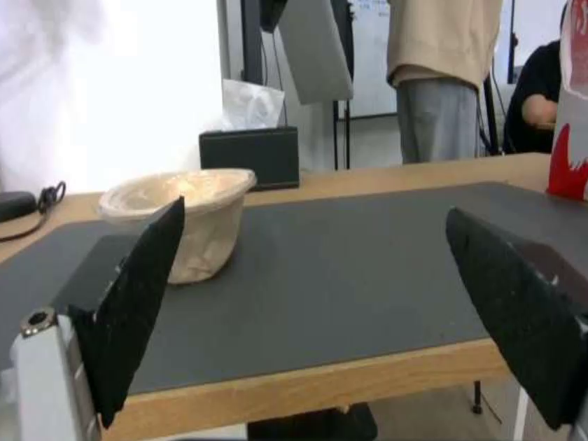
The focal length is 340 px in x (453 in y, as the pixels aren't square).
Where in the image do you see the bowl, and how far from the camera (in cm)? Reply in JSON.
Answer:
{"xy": [210, 236], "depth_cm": 31.5}

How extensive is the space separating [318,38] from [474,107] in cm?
89.4

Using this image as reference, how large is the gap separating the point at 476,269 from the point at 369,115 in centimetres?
291.9

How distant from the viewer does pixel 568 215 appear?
461 mm

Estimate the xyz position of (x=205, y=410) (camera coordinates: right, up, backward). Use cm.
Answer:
(-6.2, -9.9, -23.4)

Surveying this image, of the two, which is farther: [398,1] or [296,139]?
[398,1]

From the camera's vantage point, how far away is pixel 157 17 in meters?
0.777

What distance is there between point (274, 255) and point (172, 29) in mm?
590

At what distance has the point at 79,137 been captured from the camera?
0.796 metres

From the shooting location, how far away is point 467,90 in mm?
1181

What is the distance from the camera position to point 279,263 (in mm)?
384

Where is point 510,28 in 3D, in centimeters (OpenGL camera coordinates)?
(187.1, 124.7, -294.5)

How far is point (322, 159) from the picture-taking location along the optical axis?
10.003ft

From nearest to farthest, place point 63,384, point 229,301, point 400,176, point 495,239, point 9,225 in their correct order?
point 63,384, point 495,239, point 229,301, point 9,225, point 400,176

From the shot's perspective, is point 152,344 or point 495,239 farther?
point 152,344

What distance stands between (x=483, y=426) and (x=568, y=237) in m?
1.091

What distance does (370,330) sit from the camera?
0.272 m

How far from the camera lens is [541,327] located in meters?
0.086
